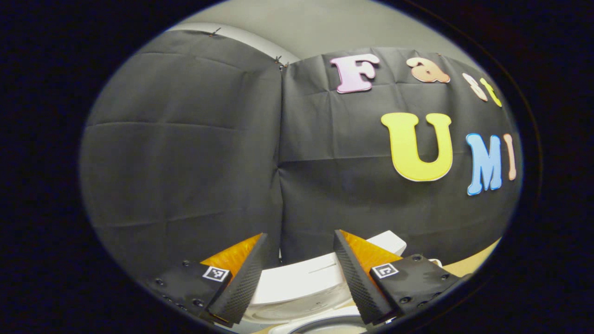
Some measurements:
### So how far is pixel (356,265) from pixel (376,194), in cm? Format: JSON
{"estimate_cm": 55.7}

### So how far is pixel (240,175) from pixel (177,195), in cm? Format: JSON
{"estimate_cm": 31.6}

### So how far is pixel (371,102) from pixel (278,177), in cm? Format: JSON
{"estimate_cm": 67.0}

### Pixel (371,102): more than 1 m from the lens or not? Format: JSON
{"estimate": false}

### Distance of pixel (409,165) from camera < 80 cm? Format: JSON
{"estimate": true}

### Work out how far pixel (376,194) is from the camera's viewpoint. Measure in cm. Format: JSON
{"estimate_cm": 55.2}

